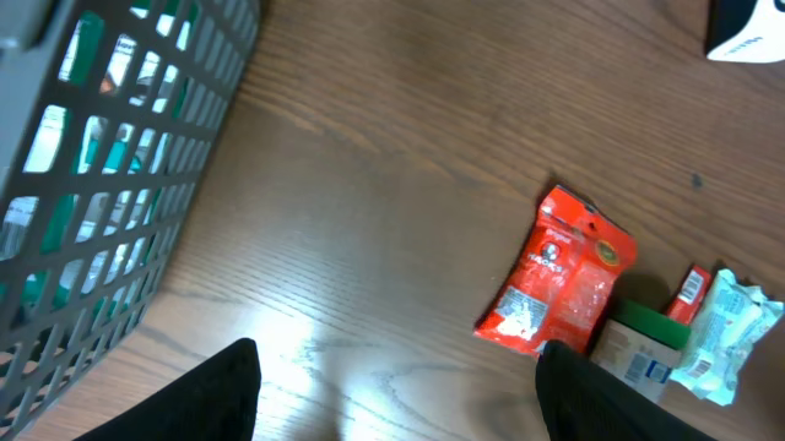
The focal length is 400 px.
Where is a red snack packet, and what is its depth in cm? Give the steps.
Pixel: (579, 251)
Edges: (524, 352), (598, 211)
Size in the image = √((598 − 524)² + (352 − 211)²) = 159 px
Real size ≈ 16.0 cm
Distance = focal length × real size ÷ size in the image = 400 × 16.0 ÷ 159 = 40.3 cm
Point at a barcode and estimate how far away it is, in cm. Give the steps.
Pixel: (691, 288)
Edges: (683, 301), (699, 274)
Size in the image = √((699 − 683)² + (301 − 274)²) = 31 px
Real size ≈ 3.3 cm
Distance = focal length × real size ÷ size in the image = 400 × 3.3 ÷ 31 = 42.6 cm
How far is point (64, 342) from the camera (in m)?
0.230
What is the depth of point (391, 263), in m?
0.400
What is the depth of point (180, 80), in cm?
23.1
